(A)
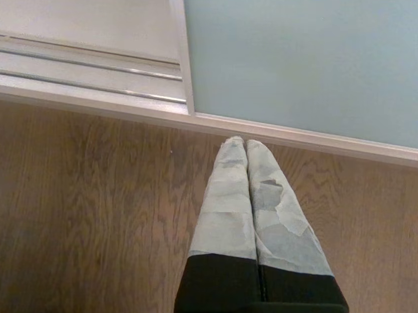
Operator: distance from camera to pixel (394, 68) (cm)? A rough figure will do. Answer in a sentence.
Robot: Its depth is about 31 centimetres.
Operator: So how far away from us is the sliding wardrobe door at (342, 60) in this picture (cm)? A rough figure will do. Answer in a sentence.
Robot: Its depth is about 31 centimetres.
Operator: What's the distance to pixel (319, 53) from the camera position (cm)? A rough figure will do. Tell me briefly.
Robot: Close to 30 centimetres.
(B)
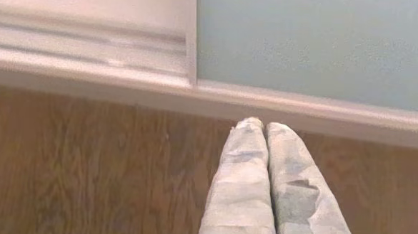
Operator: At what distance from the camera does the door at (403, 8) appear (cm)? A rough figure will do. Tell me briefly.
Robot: 53 centimetres or so.
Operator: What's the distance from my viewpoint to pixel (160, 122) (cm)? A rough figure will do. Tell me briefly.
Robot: Around 81 centimetres.
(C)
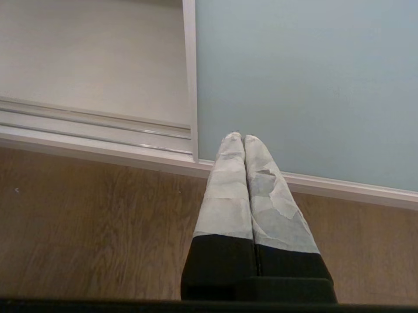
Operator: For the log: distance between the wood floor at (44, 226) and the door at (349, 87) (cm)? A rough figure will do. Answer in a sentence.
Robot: My estimate is 74 centimetres.
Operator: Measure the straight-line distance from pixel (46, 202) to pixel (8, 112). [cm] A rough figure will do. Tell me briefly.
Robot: Estimated: 26 centimetres.
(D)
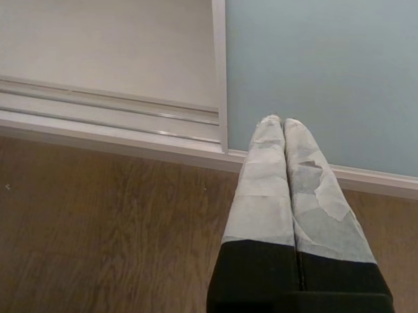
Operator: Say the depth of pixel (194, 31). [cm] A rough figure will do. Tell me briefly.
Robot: Approximately 84 centimetres.
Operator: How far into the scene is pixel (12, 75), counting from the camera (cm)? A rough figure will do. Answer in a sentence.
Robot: I'd estimate 81 centimetres.
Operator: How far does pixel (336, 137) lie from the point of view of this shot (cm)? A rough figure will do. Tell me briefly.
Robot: Maybe 56 centimetres.
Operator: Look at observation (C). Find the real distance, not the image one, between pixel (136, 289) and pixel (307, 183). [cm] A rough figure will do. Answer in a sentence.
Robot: It's about 49 centimetres.
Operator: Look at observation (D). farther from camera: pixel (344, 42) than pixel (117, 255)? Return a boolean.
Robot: false
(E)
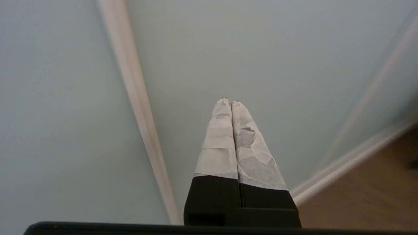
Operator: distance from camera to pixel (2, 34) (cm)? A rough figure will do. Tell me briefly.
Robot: Somewhere near 17 centimetres.
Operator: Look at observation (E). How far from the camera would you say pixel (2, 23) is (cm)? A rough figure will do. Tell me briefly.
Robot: 17 centimetres, roughly.
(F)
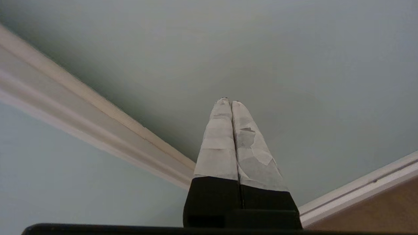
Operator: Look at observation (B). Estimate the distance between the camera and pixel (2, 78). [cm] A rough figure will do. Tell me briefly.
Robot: Depth: 82 centimetres.
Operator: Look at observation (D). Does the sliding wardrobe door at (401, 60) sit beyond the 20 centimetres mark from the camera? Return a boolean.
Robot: true
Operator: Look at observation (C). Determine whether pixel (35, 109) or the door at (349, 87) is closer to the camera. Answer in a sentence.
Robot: The door at (349, 87) is closer to the camera.
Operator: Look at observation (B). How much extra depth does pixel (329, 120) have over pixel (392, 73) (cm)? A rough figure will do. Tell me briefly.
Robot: Looks like 13 centimetres.
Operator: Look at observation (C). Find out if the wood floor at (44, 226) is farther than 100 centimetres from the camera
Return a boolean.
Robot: false
